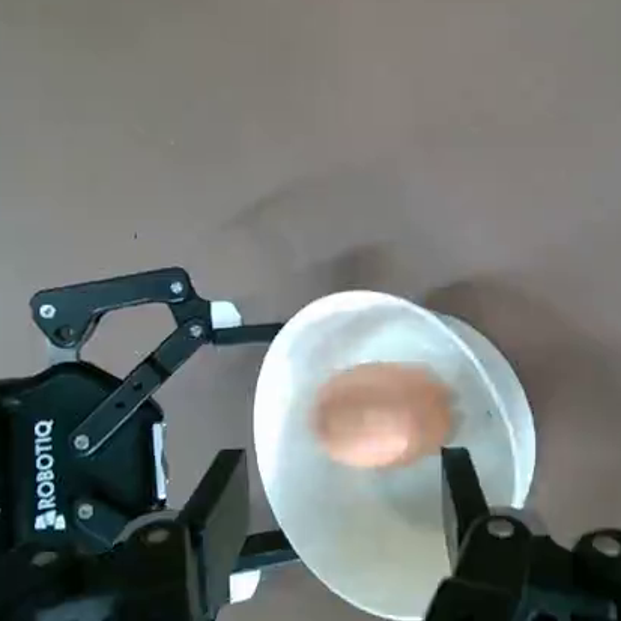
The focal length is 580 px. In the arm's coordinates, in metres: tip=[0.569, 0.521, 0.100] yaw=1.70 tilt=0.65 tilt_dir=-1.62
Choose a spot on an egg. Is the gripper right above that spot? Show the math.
Egg: pixel (378, 415)
Where the gripper would land: (487, 406)
Offset right in the picture ≈ -0.029 m
Offset up in the picture ≈ -0.001 m
Picture right, in the arm's axes = (cos(yaw), sin(yaw)) = (cos(1.70), sin(1.70)) = (-0.129, 0.992)
Picture up, in the arm's axes = (-sin(yaw), cos(yaw)) = (-0.992, -0.129)
Move = offset right × picture right + offset up × picture up = -0.029 × (-0.129, 0.992) + (-0.001) × (-0.992, -0.129) = (0.005, -0.029) m
Target = tip + move = (0.569, 0.521) + (0.005, -0.029) = (0.574, 0.492) m
Length of the move = √(0.005² + (-0.029)²) = 0.029 m
Lined up (within 0.02 m)? 0.029 ≥ 0.02, so no
